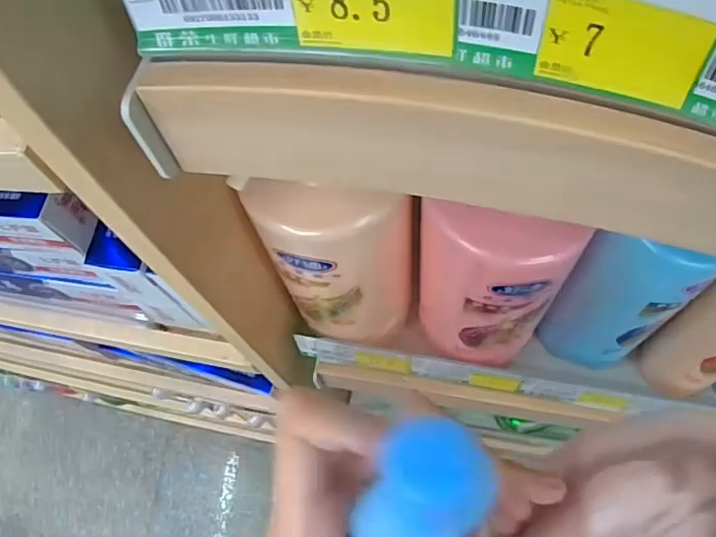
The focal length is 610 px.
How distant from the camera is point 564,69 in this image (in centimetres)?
12.6

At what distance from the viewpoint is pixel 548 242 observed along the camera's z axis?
0.260 meters

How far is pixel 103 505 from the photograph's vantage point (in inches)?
50.87

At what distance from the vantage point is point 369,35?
0.132m

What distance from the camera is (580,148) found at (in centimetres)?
13.2

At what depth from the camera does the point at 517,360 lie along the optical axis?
0.428 metres

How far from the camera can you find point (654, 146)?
12.5cm
